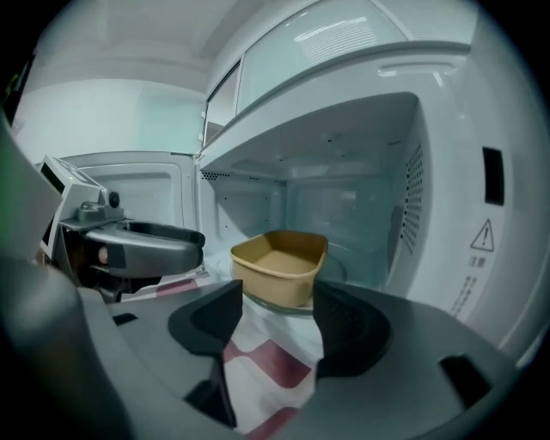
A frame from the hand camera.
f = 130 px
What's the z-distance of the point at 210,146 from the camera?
Roughly 16.5 cm.

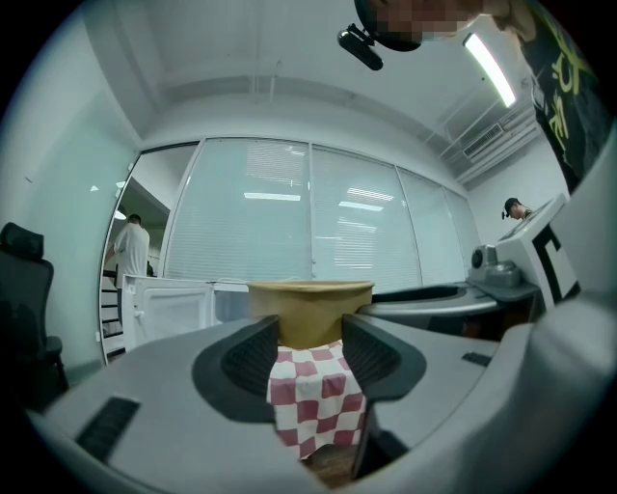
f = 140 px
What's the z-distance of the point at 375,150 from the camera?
Roughly 153.7 cm.

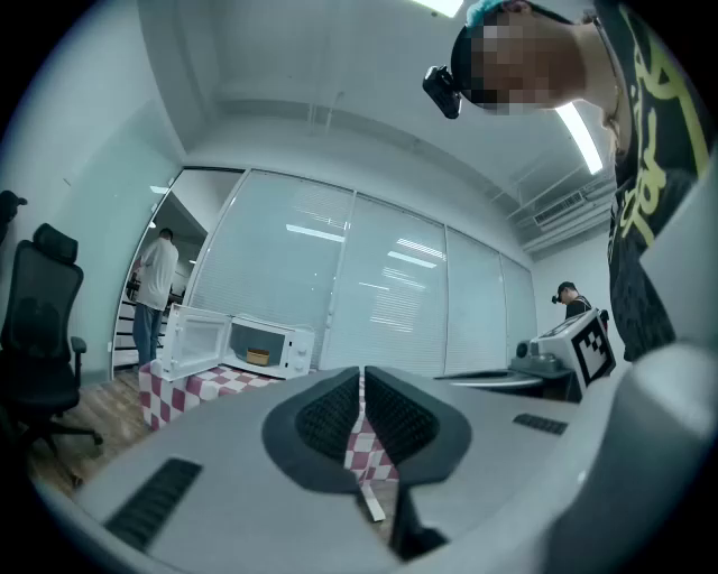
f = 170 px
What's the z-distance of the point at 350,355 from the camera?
Roughly 115.6 cm.

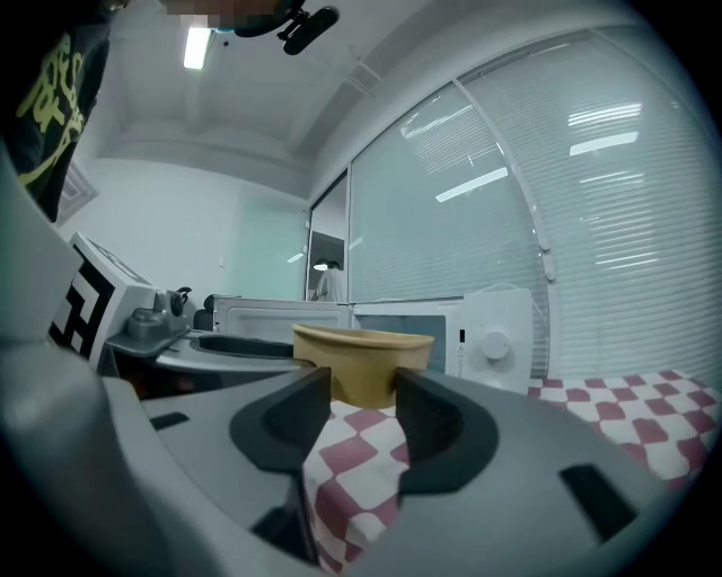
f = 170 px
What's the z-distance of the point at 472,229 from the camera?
Roughly 57.7 cm.

